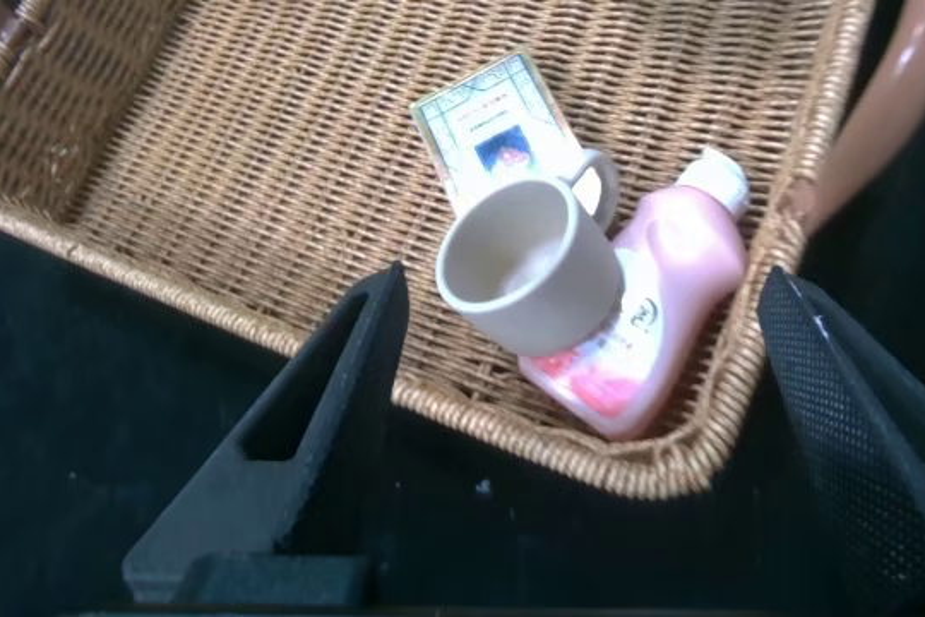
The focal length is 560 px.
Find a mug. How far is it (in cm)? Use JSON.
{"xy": [542, 276], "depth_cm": 16.7}
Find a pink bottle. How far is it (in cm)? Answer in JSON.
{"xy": [610, 377], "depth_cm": 18.4}
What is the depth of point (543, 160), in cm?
22.2
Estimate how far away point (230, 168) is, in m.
0.294
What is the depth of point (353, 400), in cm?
9.0
